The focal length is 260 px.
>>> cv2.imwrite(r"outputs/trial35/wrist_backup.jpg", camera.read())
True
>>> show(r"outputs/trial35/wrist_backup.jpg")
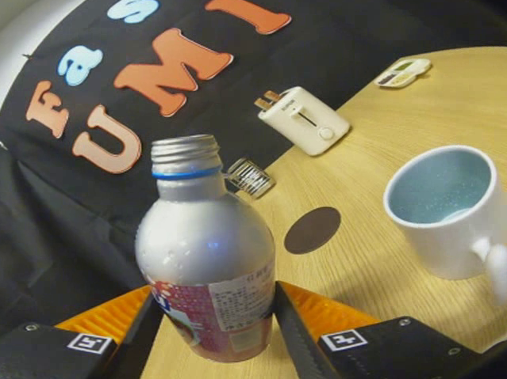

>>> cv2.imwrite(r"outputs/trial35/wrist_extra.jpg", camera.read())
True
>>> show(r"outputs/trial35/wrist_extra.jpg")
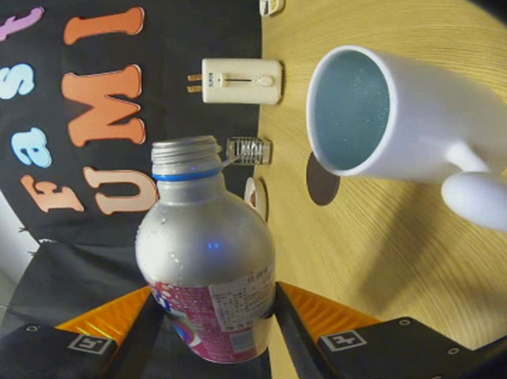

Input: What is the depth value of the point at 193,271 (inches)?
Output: About 3.5 in
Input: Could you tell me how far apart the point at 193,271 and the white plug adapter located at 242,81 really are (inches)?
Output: About 17.6 in
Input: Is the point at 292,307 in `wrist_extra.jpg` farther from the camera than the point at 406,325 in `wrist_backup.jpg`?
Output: Yep
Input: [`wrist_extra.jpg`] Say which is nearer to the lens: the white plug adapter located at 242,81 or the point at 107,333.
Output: The point at 107,333
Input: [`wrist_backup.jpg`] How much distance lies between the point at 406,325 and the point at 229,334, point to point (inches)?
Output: About 3.2 in
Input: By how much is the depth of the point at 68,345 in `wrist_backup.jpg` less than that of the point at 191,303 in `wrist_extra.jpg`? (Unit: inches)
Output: 1.6 in
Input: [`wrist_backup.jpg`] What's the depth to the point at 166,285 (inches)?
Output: About 3.7 in
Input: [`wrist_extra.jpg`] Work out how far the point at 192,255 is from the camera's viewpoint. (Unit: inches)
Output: About 3.6 in
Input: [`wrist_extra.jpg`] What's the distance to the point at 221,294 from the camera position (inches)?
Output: About 3.7 in
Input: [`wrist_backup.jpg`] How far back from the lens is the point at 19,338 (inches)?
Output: About 1.8 in
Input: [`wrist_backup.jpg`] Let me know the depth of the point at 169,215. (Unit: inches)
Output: About 3.8 in
